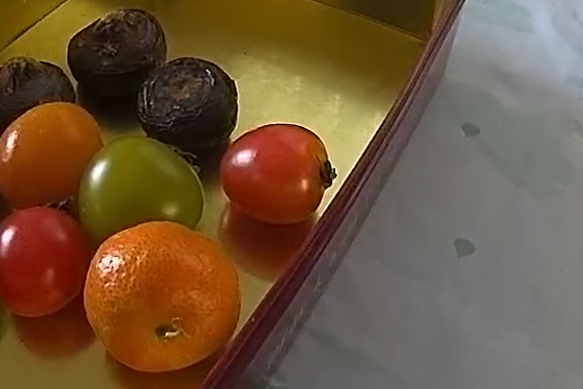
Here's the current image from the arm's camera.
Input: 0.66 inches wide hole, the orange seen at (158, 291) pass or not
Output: no
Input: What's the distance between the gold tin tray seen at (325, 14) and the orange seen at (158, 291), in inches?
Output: 7.2
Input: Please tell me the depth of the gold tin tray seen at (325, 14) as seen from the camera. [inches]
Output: 10.7
